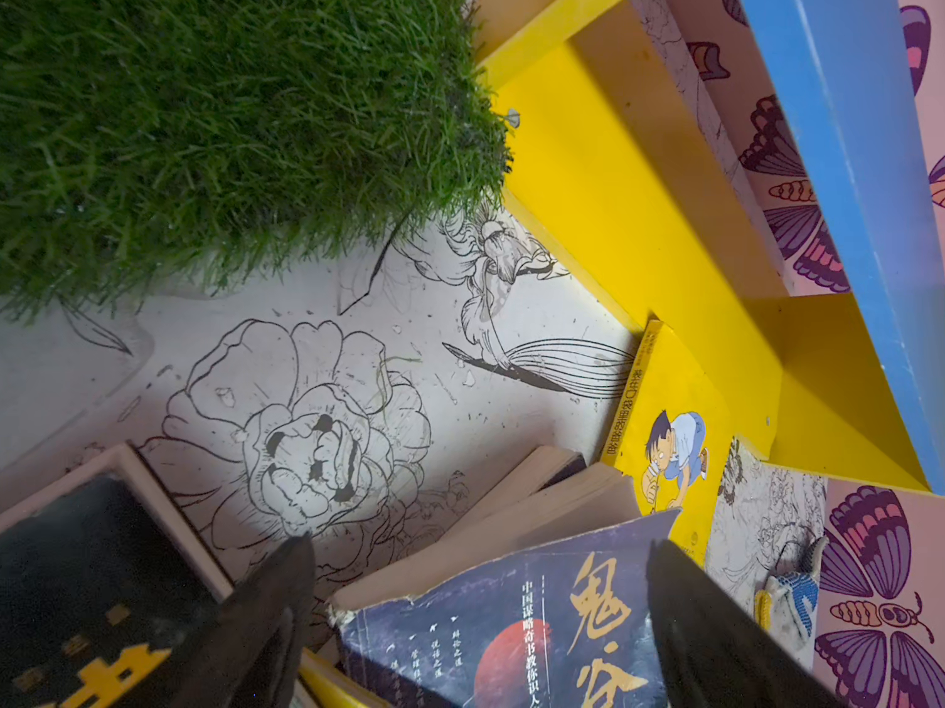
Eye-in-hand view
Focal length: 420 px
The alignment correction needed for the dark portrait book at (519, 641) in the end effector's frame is 0.018m right and 0.102m down.
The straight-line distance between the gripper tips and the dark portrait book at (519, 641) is 0.110m.
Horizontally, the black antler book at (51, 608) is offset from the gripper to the left.
